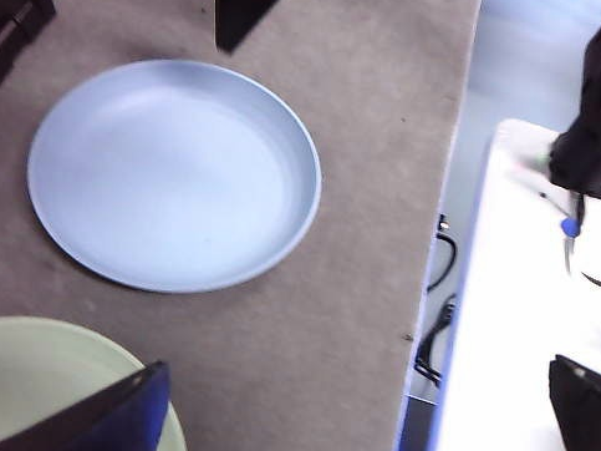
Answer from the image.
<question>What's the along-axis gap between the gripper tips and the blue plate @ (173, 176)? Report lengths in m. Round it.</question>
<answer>0.31 metres</answer>
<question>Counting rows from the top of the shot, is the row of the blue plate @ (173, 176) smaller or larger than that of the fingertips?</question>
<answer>smaller</answer>
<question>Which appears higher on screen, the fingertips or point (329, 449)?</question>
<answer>the fingertips</answer>
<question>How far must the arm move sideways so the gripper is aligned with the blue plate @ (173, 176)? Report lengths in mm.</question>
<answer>141 millimetres left</answer>
